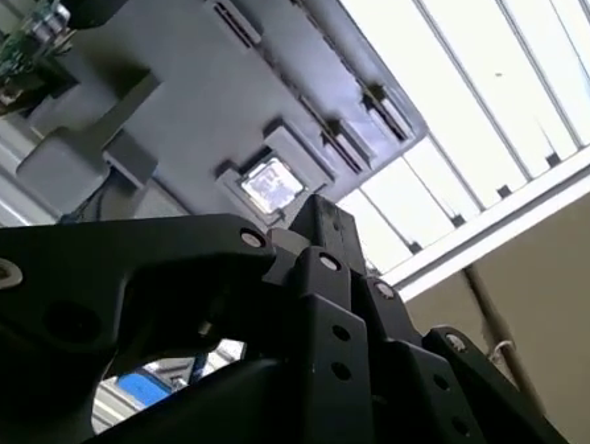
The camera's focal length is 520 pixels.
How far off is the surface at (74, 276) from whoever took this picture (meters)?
0.078 m
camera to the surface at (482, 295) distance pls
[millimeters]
639 mm
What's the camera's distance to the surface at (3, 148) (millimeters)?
374 mm
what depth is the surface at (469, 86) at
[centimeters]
35.0 cm
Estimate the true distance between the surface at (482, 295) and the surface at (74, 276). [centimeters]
62.5 cm
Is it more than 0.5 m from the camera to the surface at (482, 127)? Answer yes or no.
No
